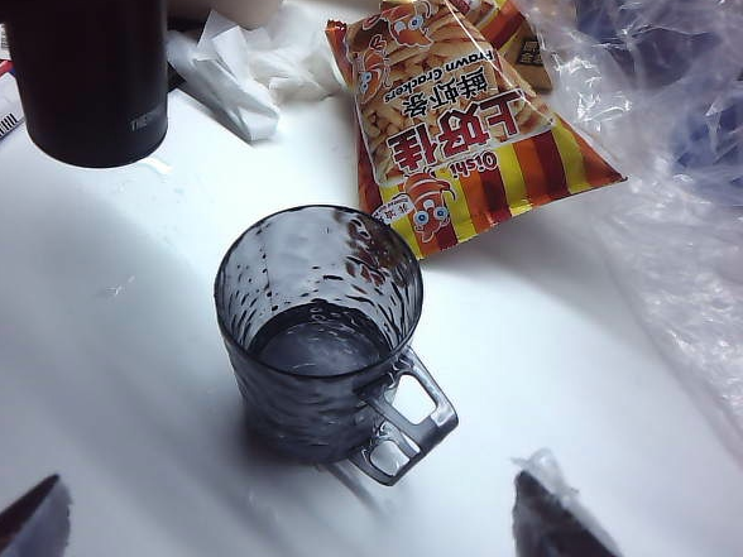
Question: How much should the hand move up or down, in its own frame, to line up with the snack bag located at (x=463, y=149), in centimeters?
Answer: 3.7 cm down

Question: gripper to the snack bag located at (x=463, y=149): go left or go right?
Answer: right

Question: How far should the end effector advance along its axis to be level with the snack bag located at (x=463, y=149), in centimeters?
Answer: about 24.3 cm

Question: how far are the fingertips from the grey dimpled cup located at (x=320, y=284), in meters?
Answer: about 0.180 m

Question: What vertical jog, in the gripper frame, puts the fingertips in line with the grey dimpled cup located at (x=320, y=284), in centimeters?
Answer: 7.5 cm down

